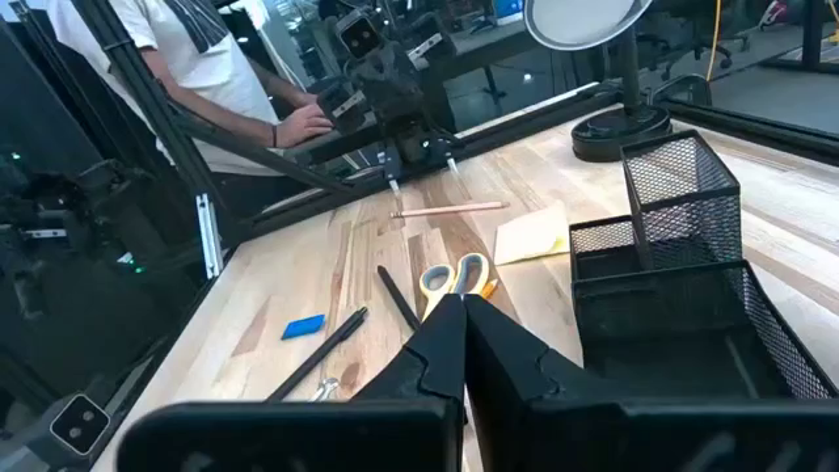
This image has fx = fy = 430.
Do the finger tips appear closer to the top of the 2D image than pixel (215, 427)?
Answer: yes
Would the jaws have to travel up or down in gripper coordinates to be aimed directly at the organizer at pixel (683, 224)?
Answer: down
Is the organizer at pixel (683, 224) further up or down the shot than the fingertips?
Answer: up
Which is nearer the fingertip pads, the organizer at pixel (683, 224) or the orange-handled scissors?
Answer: the organizer
